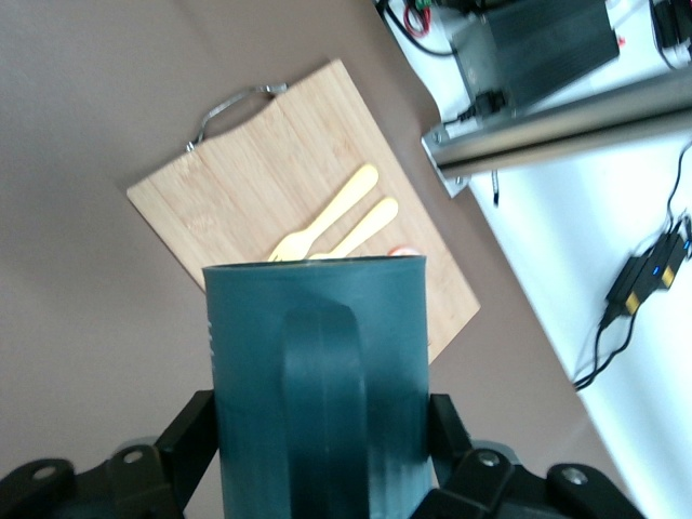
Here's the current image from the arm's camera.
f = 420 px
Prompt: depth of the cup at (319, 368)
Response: 10.2 cm

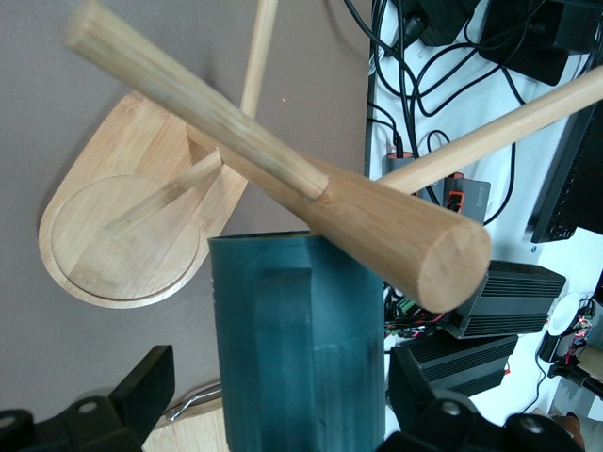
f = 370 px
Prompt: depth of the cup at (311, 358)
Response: 12.7 cm

